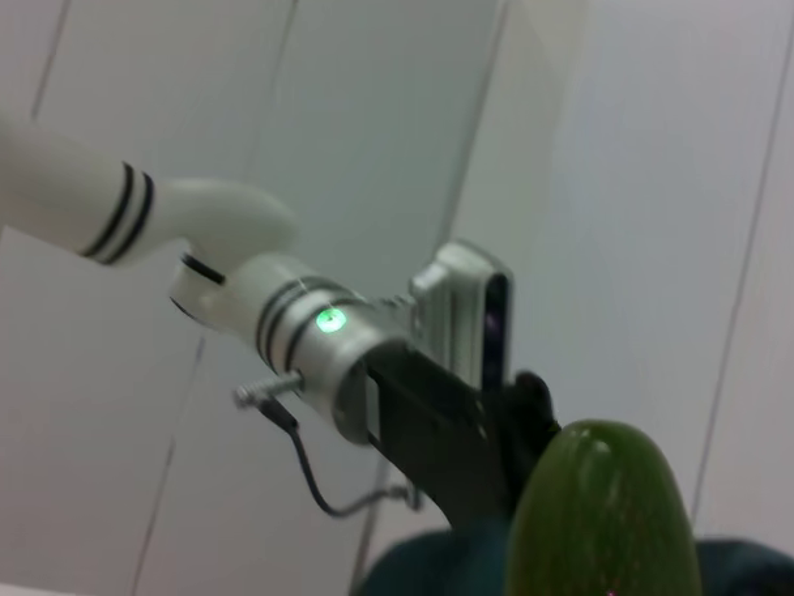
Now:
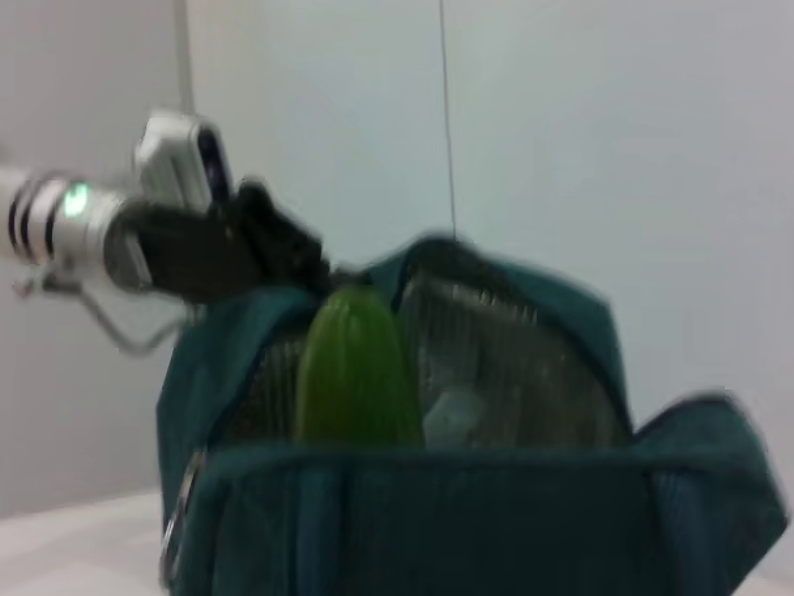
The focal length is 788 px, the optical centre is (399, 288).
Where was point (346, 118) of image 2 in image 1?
[615, 292]
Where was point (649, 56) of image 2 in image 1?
out of view
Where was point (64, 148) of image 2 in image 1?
[326, 243]
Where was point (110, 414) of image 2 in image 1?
[281, 510]
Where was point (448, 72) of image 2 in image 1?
[758, 278]
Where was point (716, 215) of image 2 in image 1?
out of view
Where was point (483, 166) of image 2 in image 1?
[778, 398]
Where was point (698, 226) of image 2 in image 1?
out of view
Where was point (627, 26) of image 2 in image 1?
out of view
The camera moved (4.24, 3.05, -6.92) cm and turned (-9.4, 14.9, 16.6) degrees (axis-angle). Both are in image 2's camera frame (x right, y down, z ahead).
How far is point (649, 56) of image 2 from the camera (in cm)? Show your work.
Match in image 1: out of view, so can't triangulate
Estimated depth ≈ 56.3 cm
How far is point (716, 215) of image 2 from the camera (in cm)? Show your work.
Match in image 1: out of view, so can't triangulate
Estimated depth ≈ 53.2 cm
